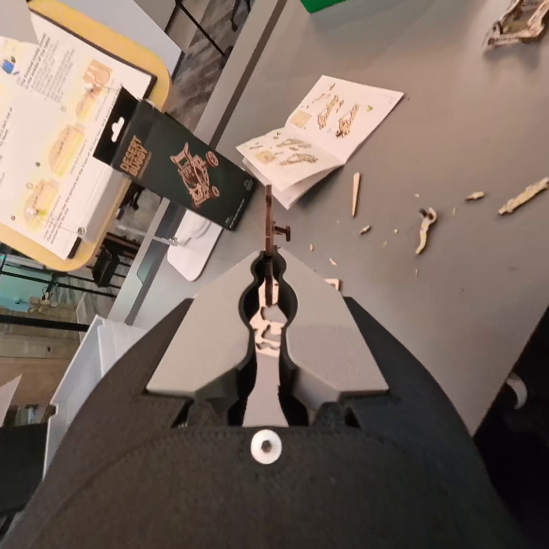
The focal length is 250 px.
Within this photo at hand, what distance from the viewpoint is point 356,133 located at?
29.8 centimetres

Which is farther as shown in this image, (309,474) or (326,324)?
(326,324)

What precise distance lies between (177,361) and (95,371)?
0.543 m

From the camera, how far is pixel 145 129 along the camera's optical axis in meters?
0.309

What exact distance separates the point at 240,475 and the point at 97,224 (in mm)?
401

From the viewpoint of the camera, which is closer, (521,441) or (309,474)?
(309,474)

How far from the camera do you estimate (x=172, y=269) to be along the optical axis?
51.9 cm

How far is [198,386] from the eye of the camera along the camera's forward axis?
63mm

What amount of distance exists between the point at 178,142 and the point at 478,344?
38.6 centimetres

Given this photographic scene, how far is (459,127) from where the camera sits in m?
0.227

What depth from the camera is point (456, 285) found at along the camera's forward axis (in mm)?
192

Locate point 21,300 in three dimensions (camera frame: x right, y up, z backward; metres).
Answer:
(-3.512, -0.361, -3.296)

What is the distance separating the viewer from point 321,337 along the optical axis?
0.078m

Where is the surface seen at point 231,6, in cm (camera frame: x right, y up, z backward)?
(-56.2, 339.0, -313.0)

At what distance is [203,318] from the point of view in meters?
0.084

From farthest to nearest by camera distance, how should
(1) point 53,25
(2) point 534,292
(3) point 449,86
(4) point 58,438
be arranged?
(4) point 58,438
(1) point 53,25
(3) point 449,86
(2) point 534,292

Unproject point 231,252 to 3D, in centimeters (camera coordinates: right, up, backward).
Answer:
(-7.2, 3.5, -39.6)

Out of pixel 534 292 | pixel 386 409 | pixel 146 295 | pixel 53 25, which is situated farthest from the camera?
pixel 146 295

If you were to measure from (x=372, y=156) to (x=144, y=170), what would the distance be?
0.284 metres

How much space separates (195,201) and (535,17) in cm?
37.3

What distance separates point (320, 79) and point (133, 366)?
0.455 metres

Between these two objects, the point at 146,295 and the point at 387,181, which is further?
the point at 146,295

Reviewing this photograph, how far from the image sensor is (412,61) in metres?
0.280
